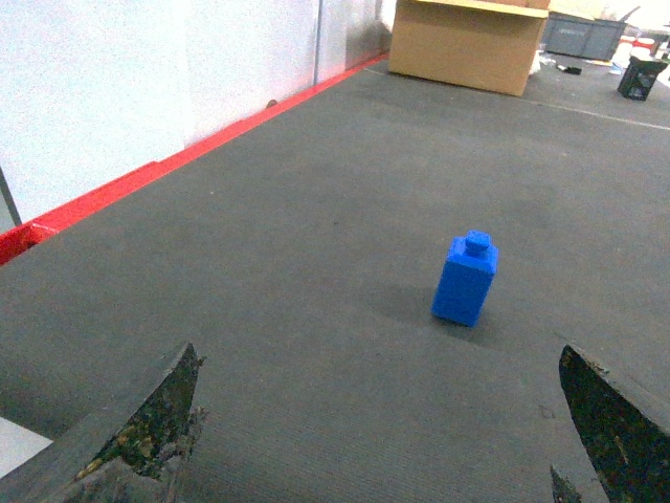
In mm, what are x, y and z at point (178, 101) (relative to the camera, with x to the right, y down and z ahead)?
(-268, -270, 706)

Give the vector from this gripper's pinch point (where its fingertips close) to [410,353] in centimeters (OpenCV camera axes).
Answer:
(5.8, 6.3, 29.1)

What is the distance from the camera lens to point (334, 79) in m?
1.312

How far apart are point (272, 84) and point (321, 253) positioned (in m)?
0.648

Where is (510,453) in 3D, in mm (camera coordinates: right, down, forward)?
(131, 146, 318)

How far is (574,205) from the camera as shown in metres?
0.707

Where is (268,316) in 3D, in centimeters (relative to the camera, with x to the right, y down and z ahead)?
(-6.9, 5.4, 41.3)

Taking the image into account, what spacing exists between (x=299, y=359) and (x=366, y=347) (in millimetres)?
64

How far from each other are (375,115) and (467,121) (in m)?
0.245

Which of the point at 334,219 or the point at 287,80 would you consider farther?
the point at 287,80

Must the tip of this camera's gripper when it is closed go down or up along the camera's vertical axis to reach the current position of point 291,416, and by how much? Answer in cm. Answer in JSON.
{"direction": "down", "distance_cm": 9.8}

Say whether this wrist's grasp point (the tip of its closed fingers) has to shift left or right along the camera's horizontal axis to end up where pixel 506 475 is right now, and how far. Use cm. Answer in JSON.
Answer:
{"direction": "right", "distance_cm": 11.3}

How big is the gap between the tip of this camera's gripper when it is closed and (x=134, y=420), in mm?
52

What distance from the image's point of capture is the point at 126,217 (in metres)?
0.534

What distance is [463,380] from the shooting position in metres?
0.370

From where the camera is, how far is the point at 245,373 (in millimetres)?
357

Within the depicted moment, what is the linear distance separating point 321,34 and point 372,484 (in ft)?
3.906

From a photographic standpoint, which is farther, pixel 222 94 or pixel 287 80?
pixel 287 80

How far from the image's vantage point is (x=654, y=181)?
33.64 inches

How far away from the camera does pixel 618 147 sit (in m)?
1.028

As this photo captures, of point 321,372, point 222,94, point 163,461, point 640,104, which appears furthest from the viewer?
point 640,104

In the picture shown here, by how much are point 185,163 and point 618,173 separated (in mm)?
855

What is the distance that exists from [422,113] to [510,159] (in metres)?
0.313

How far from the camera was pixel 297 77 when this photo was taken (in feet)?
3.626

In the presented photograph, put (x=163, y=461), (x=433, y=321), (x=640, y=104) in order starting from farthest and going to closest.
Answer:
(x=640, y=104), (x=433, y=321), (x=163, y=461)

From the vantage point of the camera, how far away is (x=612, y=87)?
5.772ft

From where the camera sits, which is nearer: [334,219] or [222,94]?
[334,219]
